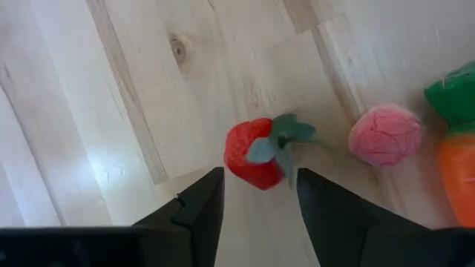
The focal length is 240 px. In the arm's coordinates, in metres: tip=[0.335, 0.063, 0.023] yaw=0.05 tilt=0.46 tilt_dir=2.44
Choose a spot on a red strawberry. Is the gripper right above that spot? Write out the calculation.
Red strawberry: pixel (260, 151)
Where the gripper would land: (264, 175)
Offset right in the picture ≈ -0.001 m
Offset up in the picture ≈ 0.012 m
Picture right, in the arm's axes = (cos(yaw), sin(yaw)) = (cos(0.05), sin(0.05)) = (0.999, 0.050)
Picture up, in the arm's axes = (-sin(yaw), cos(yaw)) = (-0.050, 0.999)
Move = offset right × picture right + offset up × picture up = -0.001 × (0.999, 0.050) + 0.012 × (-0.050, 0.999) = (-0.002, 0.012) m
New position = tip + move = (0.335, 0.063) + (-0.002, 0.012) = (0.333, 0.075) m
Length of the move = √((-0.002)² + 0.012²) = 0.012 m
Lined up (within 0.02 m)? 0.012 < 0.02, so yes
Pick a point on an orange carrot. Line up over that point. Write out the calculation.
Orange carrot: pixel (459, 178)
Where the gripper would land: (264, 175)
Offset right in the picture ≈ 0.073 m
Offset up in the picture ≈ 0.004 m
Picture right, in the arm's axes = (cos(yaw), sin(yaw)) = (cos(0.05), sin(0.05)) = (0.999, 0.050)
Picture up, in the arm's axes = (-sin(yaw), cos(yaw)) = (-0.050, 0.999)
Move = offset right × picture right + offset up × picture up = 0.073 × (0.999, 0.050) + 0.004 × (-0.050, 0.999) = (0.073, 0.008) m
New position = tip + move = (0.335, 0.063) + (0.073, 0.008) = (0.408, 0.071) m
Length of the move = √(0.073² + 0.008²) = 0.073 m
Lined up already (within 0.02 m)? 0.073 ≥ 0.02, so no
